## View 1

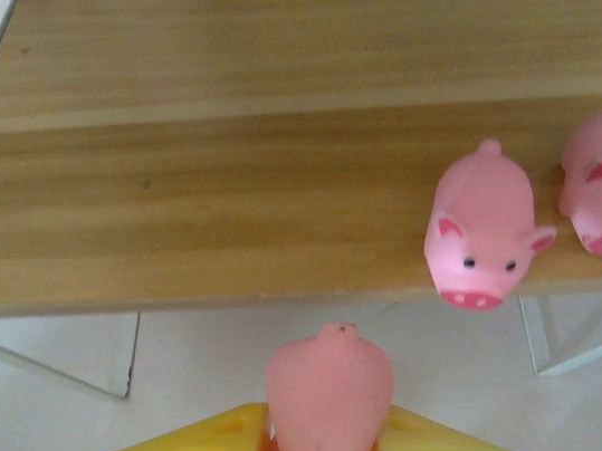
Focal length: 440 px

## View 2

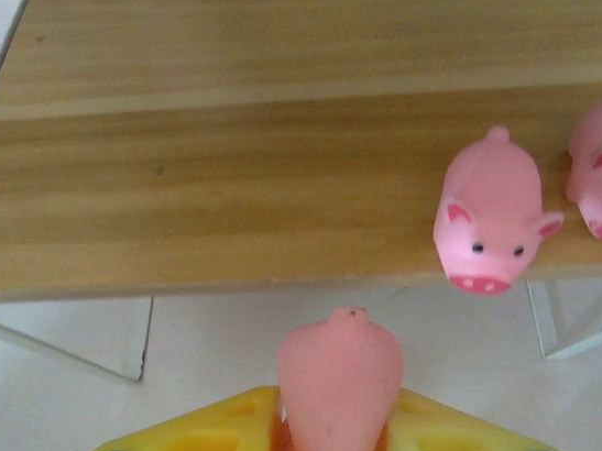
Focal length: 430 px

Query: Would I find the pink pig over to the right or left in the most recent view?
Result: right
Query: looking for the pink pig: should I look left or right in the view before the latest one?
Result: right
